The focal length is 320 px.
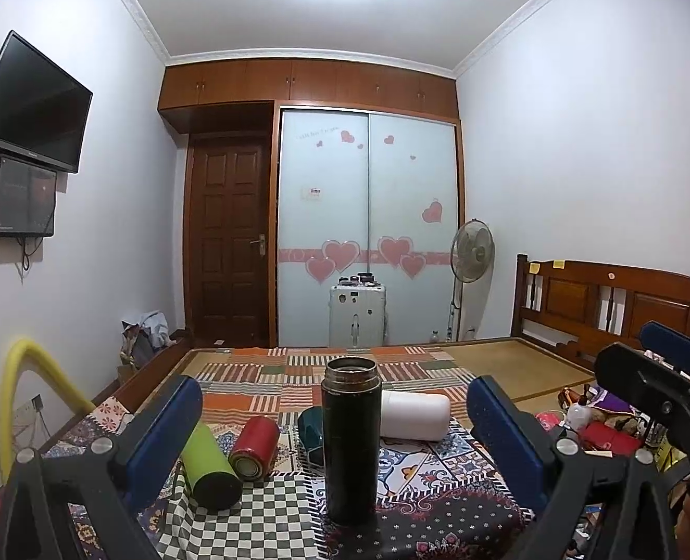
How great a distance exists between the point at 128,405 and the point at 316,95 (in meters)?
2.427

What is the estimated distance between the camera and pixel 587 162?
3.849 ft

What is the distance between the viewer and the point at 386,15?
1649 mm

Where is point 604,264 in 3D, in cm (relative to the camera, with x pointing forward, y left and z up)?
(111.4, -119.9, 7.7)

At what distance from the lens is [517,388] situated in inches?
42.66

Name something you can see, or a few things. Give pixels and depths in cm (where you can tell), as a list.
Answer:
- white cup (416, 416): 48.0 cm
- patchwork cover (291, 395): 108.0 cm
- dark teal cup (310, 430): 44.9 cm
- green cup (209, 467): 32.1 cm
- red cup (254, 448): 38.9 cm
- yellow tube (24, 349)

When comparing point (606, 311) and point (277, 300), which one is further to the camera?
point (277, 300)

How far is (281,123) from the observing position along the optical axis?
227.5cm

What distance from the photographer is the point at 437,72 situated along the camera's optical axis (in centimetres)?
235.6

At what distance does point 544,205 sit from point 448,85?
159.2cm

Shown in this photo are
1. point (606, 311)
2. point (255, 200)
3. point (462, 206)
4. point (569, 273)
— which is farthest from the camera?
point (255, 200)

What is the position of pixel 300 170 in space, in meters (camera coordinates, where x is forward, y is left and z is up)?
(2.343, 0.339, 0.840)

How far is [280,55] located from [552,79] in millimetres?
2050

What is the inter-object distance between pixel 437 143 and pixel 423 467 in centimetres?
258.4

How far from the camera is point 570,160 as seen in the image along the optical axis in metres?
1.295

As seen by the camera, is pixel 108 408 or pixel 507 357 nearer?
pixel 108 408

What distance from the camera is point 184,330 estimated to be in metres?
2.824

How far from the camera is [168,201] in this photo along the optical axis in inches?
102.49
